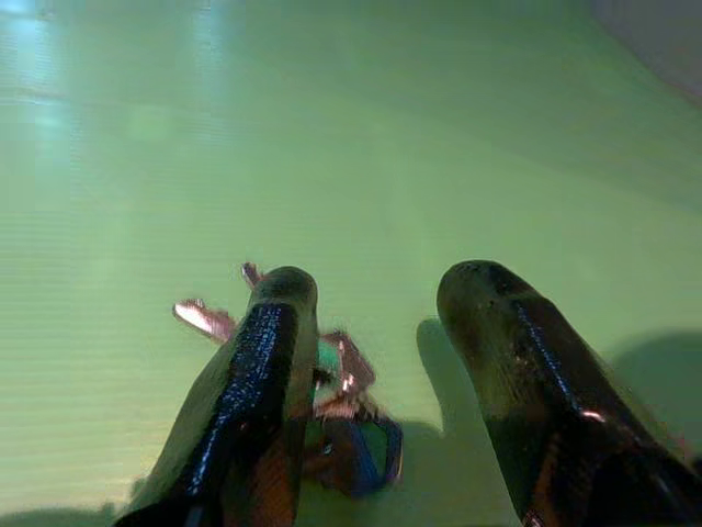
<question>What's the as-the-crow-flies distance from the surface at (48, 506) to the surface at (397, 237)? [cm] No need to be exact. Just the number.</question>
<answer>12</answer>
<question>Determine whether the surface at (477, 366) is positioned at a distance of less than 6 centimetres from the camera. Answer yes or no.</question>
<answer>no</answer>
<question>Work out how far the surface at (589, 436) is from the surface at (373, 435). [cm] No need to be exact. Just the number.</question>
<answer>6</answer>
<question>the depth at the surface at (373, 435)? [cm] No need to be exact. Just the number.</question>
<answer>11</answer>
